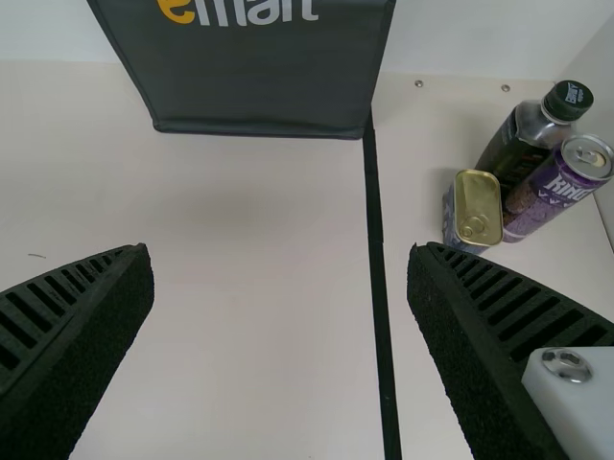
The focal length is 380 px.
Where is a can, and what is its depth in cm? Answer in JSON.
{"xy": [578, 167], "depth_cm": 34.9}
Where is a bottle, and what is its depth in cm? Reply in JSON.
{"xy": [538, 125], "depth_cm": 39.4}
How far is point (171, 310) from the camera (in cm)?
42.5
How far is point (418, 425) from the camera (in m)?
0.39
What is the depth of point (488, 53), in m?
0.56
